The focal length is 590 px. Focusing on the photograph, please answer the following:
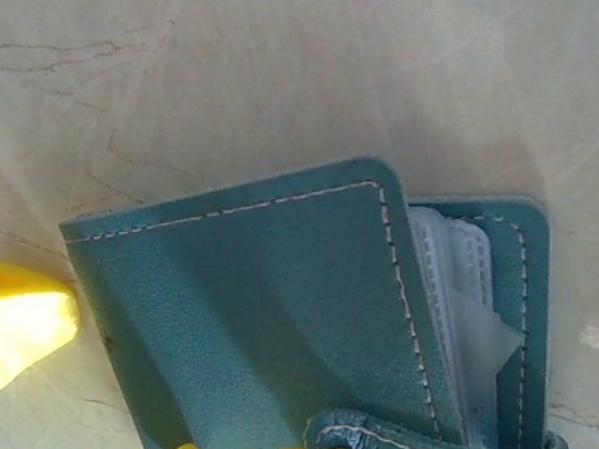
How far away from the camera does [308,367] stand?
3.68 inches

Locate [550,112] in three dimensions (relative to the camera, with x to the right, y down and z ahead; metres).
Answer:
(0.036, -0.016, 0.083)

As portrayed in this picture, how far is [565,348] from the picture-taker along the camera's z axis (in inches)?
3.68

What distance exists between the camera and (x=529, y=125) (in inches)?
3.34

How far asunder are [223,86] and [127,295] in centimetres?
4.1

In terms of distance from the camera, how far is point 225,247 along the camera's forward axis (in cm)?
9.4

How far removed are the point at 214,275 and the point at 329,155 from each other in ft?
0.090

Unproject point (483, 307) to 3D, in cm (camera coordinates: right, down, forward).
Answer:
(2.8, 1.3, 8.8)

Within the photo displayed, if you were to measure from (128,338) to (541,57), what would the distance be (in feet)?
0.272

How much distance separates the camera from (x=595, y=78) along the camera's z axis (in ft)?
0.261

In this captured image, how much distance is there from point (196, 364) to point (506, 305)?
2.12 inches

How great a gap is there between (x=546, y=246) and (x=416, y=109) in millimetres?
28

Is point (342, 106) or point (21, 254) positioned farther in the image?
point (21, 254)

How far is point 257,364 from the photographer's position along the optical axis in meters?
0.098

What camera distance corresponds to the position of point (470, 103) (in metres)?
0.087

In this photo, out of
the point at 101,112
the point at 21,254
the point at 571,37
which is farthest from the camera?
the point at 21,254

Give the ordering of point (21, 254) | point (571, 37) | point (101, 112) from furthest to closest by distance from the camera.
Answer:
point (21, 254) > point (101, 112) > point (571, 37)

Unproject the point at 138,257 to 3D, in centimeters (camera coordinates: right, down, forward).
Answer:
(-2.8, 0.6, 10.2)

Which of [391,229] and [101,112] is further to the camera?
[101,112]

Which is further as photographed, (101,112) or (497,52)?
(101,112)

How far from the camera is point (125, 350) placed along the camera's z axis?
0.109 m

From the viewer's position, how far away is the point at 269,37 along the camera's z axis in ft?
0.313
